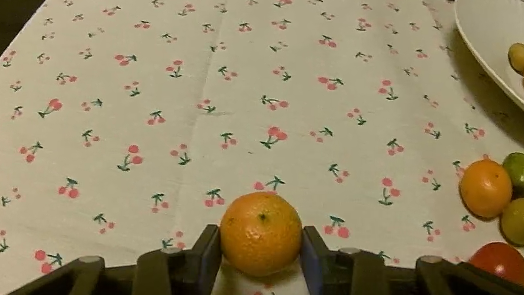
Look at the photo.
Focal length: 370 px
If the camera pans left, will the white ribbed plate located at (495, 32) drift toward the middle of the frame?
No.
If the white ribbed plate located at (495, 32) were knocked straight sideways toward the farther of the photo's left and right edges, which edge would it head for, left or right?
Left.
